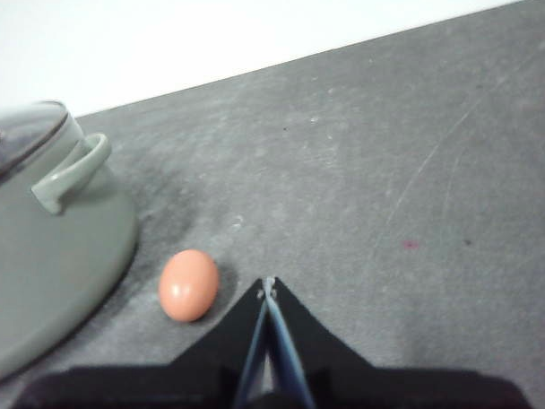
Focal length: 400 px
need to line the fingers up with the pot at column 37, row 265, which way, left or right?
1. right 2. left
2
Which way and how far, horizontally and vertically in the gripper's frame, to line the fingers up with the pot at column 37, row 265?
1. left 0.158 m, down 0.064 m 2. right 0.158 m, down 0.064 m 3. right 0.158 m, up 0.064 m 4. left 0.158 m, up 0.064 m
1
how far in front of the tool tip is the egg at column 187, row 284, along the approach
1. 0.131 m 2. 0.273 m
1
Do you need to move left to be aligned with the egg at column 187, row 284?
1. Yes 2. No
1
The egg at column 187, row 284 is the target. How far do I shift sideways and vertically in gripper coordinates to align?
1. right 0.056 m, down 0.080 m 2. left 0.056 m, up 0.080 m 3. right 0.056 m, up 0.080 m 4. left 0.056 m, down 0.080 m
4
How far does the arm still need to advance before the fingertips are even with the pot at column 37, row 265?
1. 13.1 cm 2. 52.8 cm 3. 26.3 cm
1
